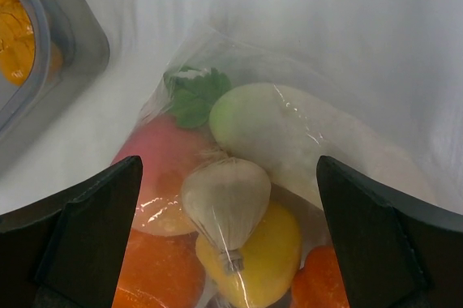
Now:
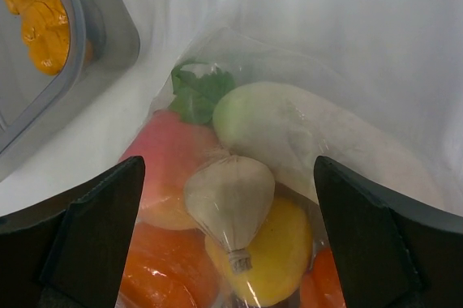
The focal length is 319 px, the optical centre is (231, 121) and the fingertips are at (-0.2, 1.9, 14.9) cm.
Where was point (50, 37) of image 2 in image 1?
[19, 48]
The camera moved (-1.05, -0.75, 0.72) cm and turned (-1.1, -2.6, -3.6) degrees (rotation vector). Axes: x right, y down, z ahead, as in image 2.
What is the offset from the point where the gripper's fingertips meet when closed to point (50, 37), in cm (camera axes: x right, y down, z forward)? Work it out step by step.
In image 1: (19, 48)
Lens distortion: small
Without the rotation = (19, 48) rotated by (1.1, 2.6, 3.6) degrees = (43, 31)
Parallax in x = 43 − 50 = -7 px, too small to triangulate
Depth ≈ 26.3 cm
Right of the camera ≈ -15.2 cm
Down from the camera ≈ -7.0 cm
Offset = (right, down, depth) − fingertips = (-15.2, -7.0, 26.3) − (-0.2, 1.9, 14.9) = (-15.0, -8.9, 11.4) cm
Is that point where the fingertips would close? no
